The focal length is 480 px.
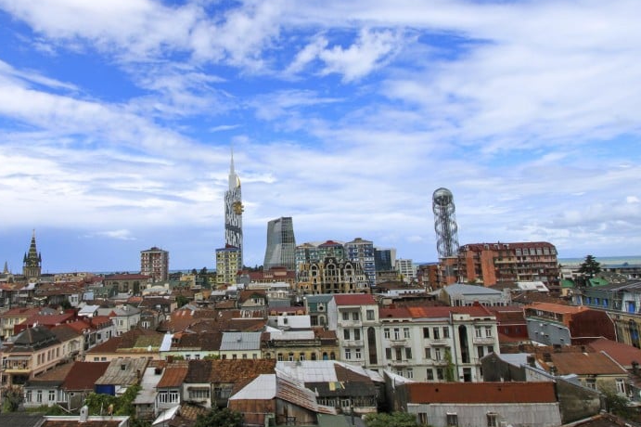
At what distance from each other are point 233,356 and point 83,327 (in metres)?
30.5

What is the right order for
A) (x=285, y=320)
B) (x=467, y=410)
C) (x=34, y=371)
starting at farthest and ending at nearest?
(x=285, y=320)
(x=34, y=371)
(x=467, y=410)

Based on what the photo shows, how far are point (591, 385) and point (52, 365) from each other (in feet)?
179

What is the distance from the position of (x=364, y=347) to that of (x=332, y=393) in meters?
13.6

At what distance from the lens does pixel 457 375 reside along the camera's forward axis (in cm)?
4935

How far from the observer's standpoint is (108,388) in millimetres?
39943

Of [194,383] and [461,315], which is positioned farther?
[461,315]

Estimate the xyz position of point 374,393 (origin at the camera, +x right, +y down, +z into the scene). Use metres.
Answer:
(3.88, 13.63, 37.06)

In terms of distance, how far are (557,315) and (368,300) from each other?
2678 centimetres

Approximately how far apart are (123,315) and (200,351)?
34.2m

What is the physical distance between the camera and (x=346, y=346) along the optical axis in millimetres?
49632

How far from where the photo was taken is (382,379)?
141 ft

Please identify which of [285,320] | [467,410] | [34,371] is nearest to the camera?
[467,410]

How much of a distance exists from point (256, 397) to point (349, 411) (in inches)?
291

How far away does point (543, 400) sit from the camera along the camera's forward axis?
34.5 metres

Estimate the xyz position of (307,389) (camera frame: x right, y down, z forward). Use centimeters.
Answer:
(-116, 1368, 3737)

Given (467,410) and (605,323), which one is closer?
(467,410)

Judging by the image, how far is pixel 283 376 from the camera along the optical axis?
38402 millimetres

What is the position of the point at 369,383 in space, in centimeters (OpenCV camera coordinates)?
(368, 1347, 3854)

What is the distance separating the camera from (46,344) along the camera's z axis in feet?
173

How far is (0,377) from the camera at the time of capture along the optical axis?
4847 centimetres

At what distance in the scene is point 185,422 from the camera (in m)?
31.4
